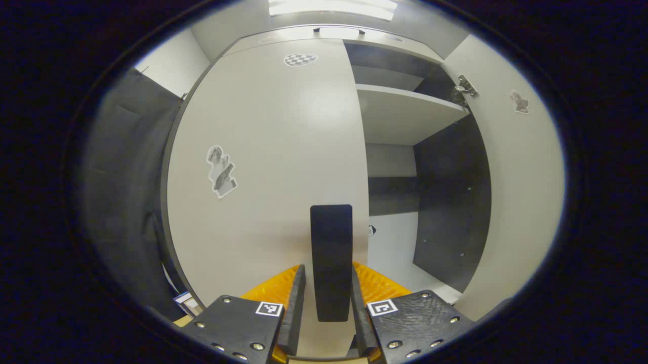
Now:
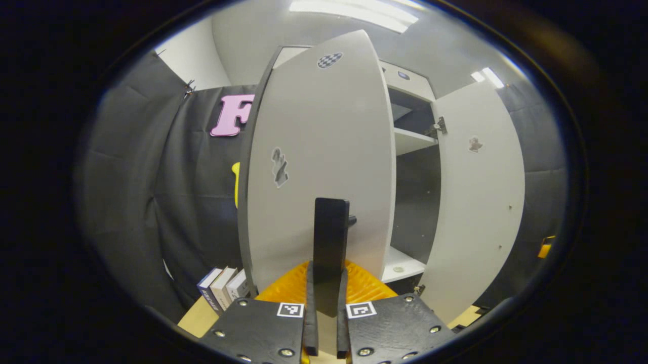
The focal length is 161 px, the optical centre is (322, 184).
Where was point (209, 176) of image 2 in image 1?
hidden
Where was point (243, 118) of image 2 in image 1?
hidden
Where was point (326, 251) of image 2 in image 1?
moved
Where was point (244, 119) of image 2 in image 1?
hidden
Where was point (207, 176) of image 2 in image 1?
hidden
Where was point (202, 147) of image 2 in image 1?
hidden
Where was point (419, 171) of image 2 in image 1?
[451, 159]
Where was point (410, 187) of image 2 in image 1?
[441, 184]
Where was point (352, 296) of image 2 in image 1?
on the gripper
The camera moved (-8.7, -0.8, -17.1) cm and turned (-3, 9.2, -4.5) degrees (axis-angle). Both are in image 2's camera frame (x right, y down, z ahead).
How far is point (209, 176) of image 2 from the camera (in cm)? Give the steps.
In image 1: hidden, so can't triangulate
Depth by eye ≈ 70.9 cm
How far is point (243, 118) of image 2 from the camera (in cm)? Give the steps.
In image 1: hidden, so can't triangulate
Depth by eye ≈ 77.9 cm
